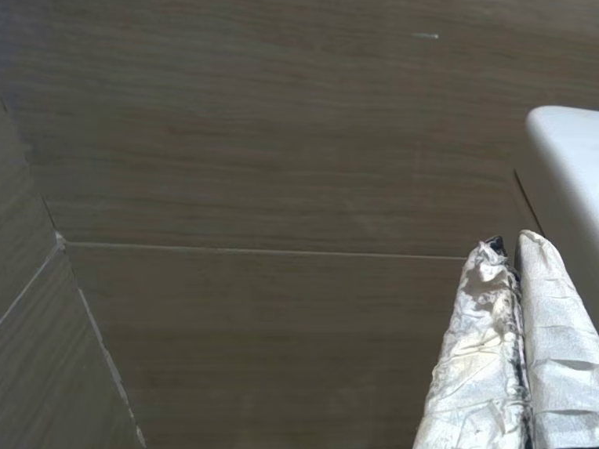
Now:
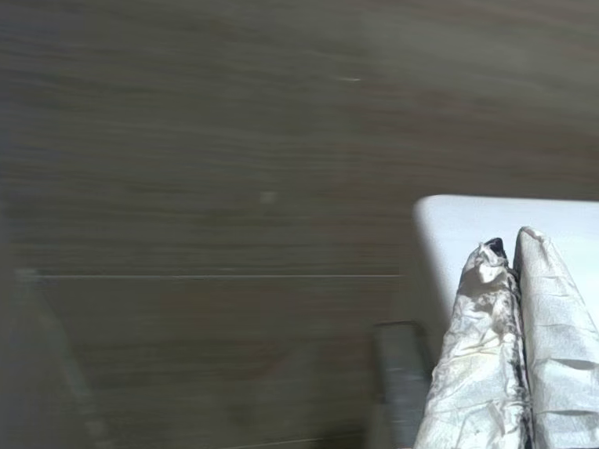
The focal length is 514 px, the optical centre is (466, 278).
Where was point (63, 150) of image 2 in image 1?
[93, 81]
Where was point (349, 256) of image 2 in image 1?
[427, 229]
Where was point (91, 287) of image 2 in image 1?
[128, 260]
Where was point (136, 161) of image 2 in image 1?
[176, 94]
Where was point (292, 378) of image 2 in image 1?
[356, 387]
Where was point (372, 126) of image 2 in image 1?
[461, 48]
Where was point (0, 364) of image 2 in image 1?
[14, 343]
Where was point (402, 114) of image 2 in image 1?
[500, 30]
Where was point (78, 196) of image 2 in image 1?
[111, 141]
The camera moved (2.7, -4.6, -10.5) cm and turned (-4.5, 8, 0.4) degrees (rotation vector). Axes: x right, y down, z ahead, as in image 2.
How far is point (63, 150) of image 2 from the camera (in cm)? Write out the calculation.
Match in image 1: (93, 81)
Lens distortion: too large to triangulate
Estimated depth ≈ 36.2 cm
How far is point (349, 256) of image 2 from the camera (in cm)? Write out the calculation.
Match in image 1: (427, 229)
Lens distortion: small
With the camera's turn undone = (427, 229) rotated by (4.5, -8, -0.4) degrees = (352, 187)
Parallax in y = 187 - 256 = -69 px
Pixels from centre = 187 - 278 = -91 px
Depth = (focal length * move down - pixels from centre * move ahead) / parallax = (514 * (-4.6) - (-91) * (-10.5)) / (-69) = (-2364.4 - 955.5) / (-69) = -3319.9 / (-69) = 48.1 cm
